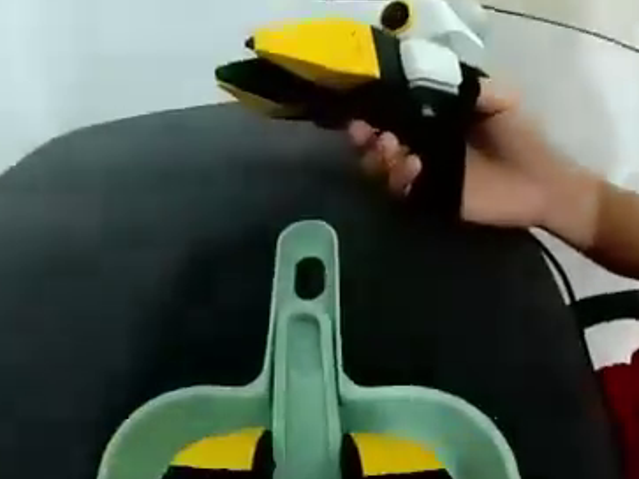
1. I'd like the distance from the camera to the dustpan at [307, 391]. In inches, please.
4.7
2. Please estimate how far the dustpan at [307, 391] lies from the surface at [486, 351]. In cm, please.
9.6
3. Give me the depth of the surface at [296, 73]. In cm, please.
12.5
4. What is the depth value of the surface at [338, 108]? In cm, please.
16.0
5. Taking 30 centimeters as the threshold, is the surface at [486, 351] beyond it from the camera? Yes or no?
No.
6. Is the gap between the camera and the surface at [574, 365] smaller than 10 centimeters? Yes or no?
No.
